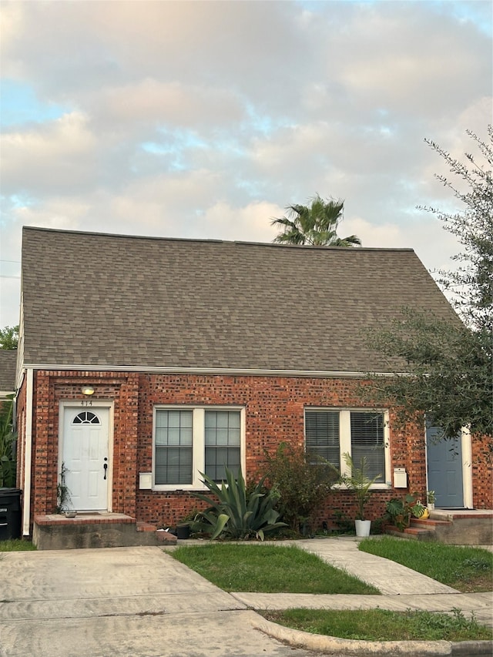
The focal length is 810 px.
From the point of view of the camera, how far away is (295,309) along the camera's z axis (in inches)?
736

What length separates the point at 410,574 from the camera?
11750mm

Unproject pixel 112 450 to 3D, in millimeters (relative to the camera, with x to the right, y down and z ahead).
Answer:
(-2634, 2385, 15914)

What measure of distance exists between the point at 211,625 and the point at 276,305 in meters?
11.0

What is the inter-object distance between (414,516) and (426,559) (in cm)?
384

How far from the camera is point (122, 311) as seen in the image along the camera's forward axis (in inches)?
683

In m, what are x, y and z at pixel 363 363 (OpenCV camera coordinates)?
(2.52, 0.76, 17.41)

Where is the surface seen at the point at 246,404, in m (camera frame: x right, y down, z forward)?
(-0.01, 1.57, 16.72)

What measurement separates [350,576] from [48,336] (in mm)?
7949

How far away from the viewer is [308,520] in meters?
15.7

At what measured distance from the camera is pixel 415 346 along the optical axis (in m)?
9.88

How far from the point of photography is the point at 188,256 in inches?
773

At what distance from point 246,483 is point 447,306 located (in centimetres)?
688

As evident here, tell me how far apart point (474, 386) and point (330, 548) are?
5985mm

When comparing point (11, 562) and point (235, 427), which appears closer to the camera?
point (11, 562)

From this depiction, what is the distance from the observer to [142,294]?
59.1 ft

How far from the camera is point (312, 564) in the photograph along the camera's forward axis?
474 inches

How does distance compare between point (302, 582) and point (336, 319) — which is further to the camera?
point (336, 319)

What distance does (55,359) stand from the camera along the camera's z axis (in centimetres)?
1564

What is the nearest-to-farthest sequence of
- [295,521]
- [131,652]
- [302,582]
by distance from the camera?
[131,652] → [302,582] → [295,521]

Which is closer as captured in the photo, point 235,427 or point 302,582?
point 302,582

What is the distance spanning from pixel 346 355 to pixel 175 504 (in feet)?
15.8

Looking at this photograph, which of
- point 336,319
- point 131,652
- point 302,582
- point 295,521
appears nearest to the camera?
point 131,652
